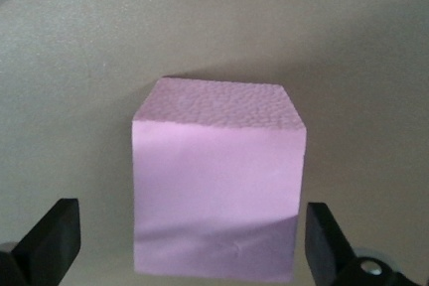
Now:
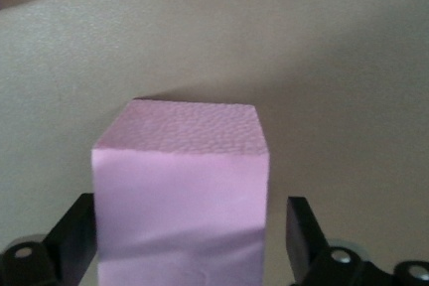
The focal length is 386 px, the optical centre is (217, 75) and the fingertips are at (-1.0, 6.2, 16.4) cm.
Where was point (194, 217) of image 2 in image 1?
[230, 190]
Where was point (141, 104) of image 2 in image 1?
[171, 82]
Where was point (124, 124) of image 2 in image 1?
[159, 99]
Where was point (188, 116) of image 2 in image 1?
[219, 94]
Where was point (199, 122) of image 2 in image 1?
[231, 99]
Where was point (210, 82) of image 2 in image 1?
[238, 62]
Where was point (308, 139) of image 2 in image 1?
[333, 120]
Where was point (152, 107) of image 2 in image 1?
[183, 85]
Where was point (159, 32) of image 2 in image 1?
[190, 11]
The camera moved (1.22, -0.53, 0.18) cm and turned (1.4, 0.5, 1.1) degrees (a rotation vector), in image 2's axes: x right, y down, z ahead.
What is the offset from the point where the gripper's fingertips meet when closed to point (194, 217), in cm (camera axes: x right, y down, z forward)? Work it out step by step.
Same point in image 1: (230, 190)
Lens distortion: small
With the camera's turn undone = (230, 190) rotated by (-1.4, -0.5, -1.1) degrees = (229, 200)
Shift in x = 229 − 194 = 35 px
Pixels from centre = 229 − 217 = 12 px
Depth = (focal length × move right − pixels from centre × move ahead) / shift = (386 × 1.22 − 12 × 0.18) / 35 = (470.92 − 2.16) / 35 = 468.76 / 35 = 13.4 cm
Right of the camera = (x − centre x) × depth / focal length = (194 − 217) × 13.4 / 386 = -0.8 cm
Down from the camera = (y − centre y) × depth / focal length = (217 − 75) × 13.4 / 386 = 4.9 cm
From the fingertips = (right, down, depth) − fingertips = (-0.8, 4.9, 13.4) − (-1.0, 6.2, 16.4) = (0.2, -1.3, -3.0) cm
Between the fingers? maybe
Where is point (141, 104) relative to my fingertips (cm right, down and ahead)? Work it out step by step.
Same point in image 1: (171, 82)
Lens distortion: small
With the camera's turn undone = (171, 82) rotated by (-1.4, -0.5, -1.1) degrees = (168, 92)
Shift in x = 168 − 141 = 27 px
Pixels from centre = 168 − 217 = -49 px
Depth = (focal length × move right − pixels from centre × move ahead) / shift = (386 × 1.22 − (-49) × 0.18) / 27 = (470.92 − (-8.82)) / 27 = 479.74 / 27 = 17.8 cm
Right of the camera = (x − centre x) × depth / focal length = (141 − 217) × 17.8 / 386 = -3.5 cm
Down from the camera = (y − centre y) × depth / focal length = (104 − 75) × 17.8 / 386 = 1.3 cm
From the fingertips = (right, down, depth) − fingertips = (-3.5, 1.3, 17.8) − (-1.0, 6.2, 16.4) = (-2.5, -4.9, 1.4) cm
Between the fingers? no
